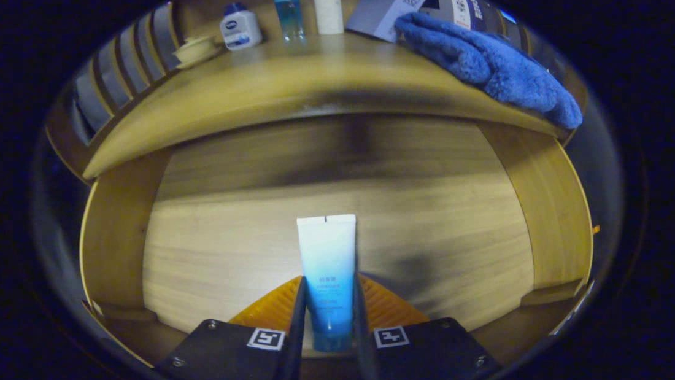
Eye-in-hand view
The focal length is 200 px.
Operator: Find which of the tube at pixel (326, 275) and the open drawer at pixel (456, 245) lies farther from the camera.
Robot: The open drawer
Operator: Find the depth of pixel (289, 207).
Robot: 18.7 cm
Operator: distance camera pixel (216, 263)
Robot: 15.6 cm
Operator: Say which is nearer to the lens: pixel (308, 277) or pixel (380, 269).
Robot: Pixel (308, 277)
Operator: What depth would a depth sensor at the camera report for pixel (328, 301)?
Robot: 11.4 cm
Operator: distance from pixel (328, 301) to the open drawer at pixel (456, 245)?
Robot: 13.2 cm
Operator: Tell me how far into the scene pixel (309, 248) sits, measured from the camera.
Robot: 13.2 cm
